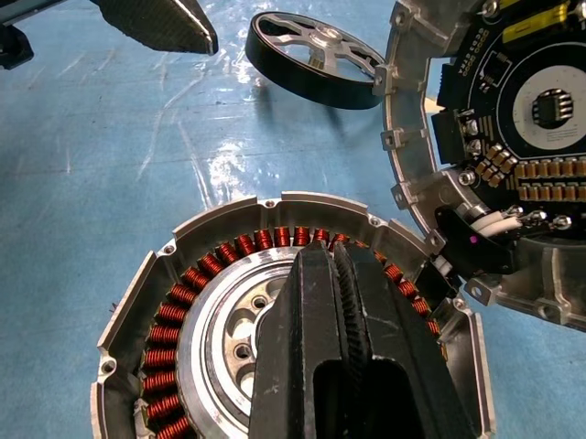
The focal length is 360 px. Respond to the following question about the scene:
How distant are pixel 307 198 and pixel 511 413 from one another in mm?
94

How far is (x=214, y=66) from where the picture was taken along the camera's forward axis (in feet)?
0.768

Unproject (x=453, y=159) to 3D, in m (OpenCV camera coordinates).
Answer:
(0.047, -0.017, 0.102)

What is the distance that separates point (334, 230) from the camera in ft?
0.434

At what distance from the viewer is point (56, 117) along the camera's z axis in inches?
7.71

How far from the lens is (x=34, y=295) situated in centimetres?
13.0

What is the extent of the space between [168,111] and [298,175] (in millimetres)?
88

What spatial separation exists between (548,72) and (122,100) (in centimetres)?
20.5

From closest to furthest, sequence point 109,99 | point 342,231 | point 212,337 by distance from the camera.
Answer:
1. point 212,337
2. point 342,231
3. point 109,99

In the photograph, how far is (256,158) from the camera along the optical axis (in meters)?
0.181

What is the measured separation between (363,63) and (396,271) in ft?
0.449

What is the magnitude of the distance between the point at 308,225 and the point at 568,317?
0.263 ft

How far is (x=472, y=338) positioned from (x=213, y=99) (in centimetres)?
18.1

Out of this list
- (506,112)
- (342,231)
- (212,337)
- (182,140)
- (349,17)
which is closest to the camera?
(506,112)

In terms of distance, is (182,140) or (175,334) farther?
(182,140)

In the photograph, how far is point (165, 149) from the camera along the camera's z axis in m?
0.182

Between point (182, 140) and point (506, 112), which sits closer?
point (506, 112)

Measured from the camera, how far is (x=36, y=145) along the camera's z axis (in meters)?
0.181

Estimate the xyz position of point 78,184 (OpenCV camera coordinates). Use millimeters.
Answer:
(-97, -17, 165)

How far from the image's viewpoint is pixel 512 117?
84mm

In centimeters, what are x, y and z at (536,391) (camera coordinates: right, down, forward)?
(8.1, 5.6, 11.5)

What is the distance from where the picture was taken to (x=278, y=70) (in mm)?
180

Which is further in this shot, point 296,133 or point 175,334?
point 296,133
